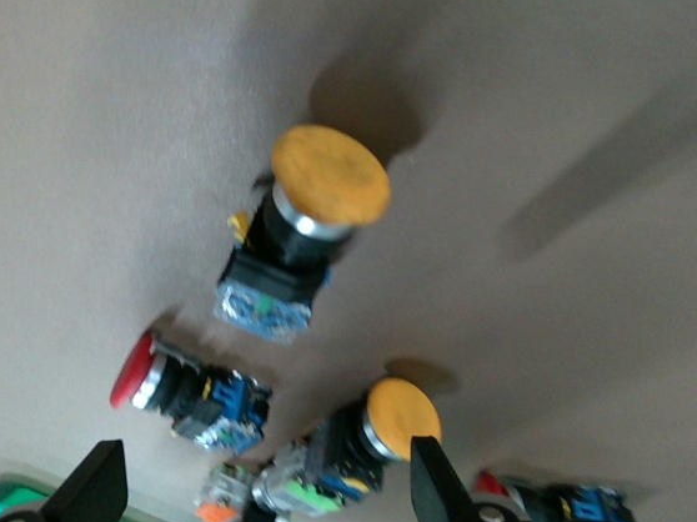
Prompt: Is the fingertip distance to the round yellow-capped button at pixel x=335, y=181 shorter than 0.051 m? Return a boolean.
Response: False

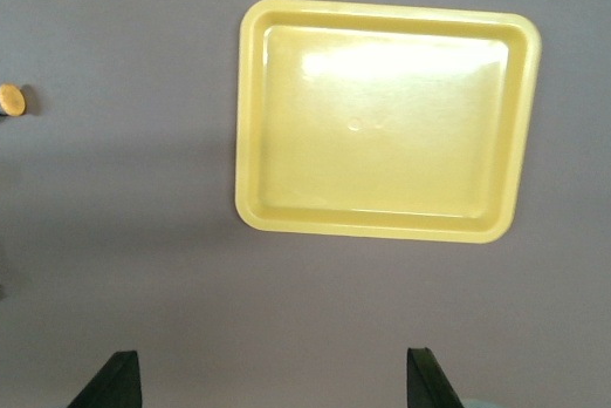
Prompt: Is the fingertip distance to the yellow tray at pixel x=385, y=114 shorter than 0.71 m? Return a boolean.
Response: True

